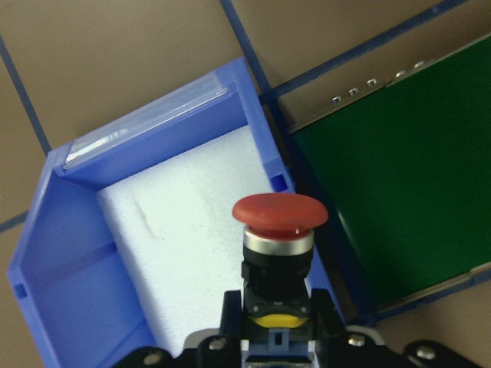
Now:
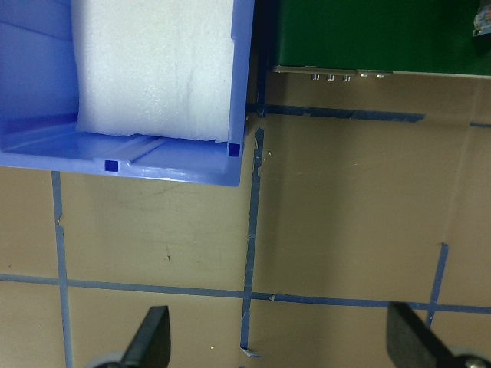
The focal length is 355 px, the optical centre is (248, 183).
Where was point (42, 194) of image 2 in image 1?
out of view
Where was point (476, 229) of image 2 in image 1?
out of view
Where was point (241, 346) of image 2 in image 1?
out of view
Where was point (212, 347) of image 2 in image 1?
out of view
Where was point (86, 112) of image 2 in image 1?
out of view
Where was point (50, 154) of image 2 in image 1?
out of view
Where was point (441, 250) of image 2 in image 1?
out of view
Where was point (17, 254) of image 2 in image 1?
out of view
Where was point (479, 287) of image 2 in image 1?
out of view
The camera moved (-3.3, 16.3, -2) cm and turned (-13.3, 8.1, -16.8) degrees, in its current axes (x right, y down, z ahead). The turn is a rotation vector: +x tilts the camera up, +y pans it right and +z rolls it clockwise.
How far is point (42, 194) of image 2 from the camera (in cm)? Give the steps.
Same point in image 1: out of view, so can't triangulate
Estimated depth ≈ 43.2 cm
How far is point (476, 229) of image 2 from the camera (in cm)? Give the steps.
Same point in image 1: out of view, so can't triangulate
Estimated depth ≈ 42.8 cm
